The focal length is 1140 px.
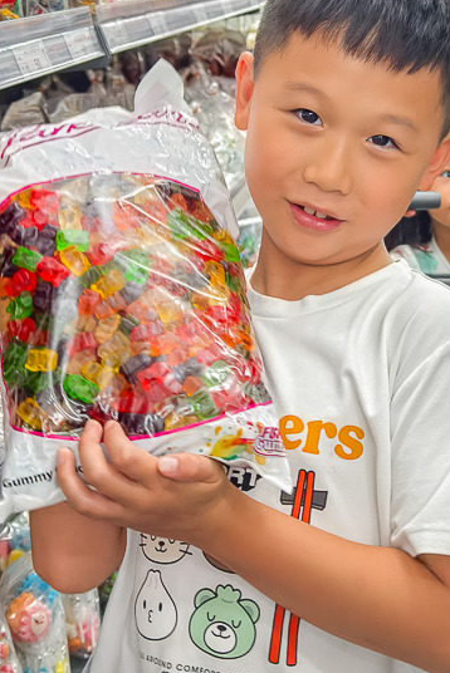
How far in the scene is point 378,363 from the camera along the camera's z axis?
2.99ft

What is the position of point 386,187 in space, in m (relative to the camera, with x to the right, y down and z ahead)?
(0.13, -0.12, 0.88)

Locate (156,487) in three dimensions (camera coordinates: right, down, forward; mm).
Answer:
(-46, 102, 772)

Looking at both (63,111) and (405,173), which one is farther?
(63,111)

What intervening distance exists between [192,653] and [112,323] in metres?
0.30

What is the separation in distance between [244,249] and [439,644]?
1.23m

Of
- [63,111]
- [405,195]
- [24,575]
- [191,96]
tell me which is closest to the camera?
[405,195]

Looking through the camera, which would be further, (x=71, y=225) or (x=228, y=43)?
(x=228, y=43)

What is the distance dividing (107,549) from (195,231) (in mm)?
280

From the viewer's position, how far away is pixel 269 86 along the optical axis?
0.91 metres

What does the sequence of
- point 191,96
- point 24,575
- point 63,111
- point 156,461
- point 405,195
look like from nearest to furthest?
point 156,461 → point 405,195 → point 24,575 → point 63,111 → point 191,96

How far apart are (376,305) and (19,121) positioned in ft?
4.30

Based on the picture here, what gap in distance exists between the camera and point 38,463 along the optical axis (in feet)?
2.69

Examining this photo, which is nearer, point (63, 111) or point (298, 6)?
point (298, 6)

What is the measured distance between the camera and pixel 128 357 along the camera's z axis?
833 mm

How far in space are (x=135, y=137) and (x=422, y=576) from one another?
41cm

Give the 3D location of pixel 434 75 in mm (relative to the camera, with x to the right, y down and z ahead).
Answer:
(166, -208, 896)

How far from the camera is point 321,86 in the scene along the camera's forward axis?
2.88 ft

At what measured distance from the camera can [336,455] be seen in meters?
0.92

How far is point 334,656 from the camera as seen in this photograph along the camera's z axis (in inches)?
37.4

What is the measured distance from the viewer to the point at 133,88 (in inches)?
110

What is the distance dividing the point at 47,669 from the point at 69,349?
2.93ft

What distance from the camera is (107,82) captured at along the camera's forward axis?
2.83m
